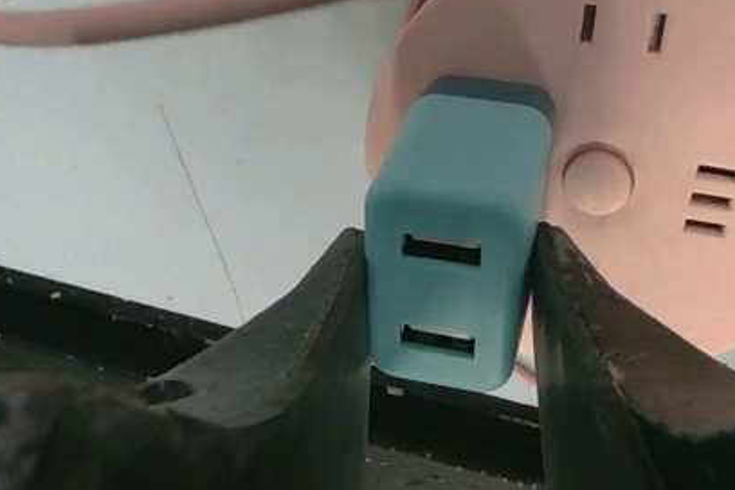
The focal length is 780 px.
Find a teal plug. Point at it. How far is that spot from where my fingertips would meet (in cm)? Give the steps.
Where the fingertips would meet: at (456, 244), depth ~ 14.9 cm
Teal plug: at (460, 186), depth ~ 11.8 cm
Ahead = object depth - fingertip depth = 11.8 - 14.9 = -3.1 cm
Right of the fingertips ~ 0.1 cm
Down from the fingertips ~ -1.2 cm
Straight-line distance = sqrt(ahead**2 + right**2 + down**2) = sqrt((-3.1)**2 + 0.1**2 + (-1.2)**2) = 3.3 cm
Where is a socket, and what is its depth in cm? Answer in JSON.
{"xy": [640, 17], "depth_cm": 13.4}
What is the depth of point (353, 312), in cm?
11.1
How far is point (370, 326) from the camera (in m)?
0.124
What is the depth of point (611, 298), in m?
0.105
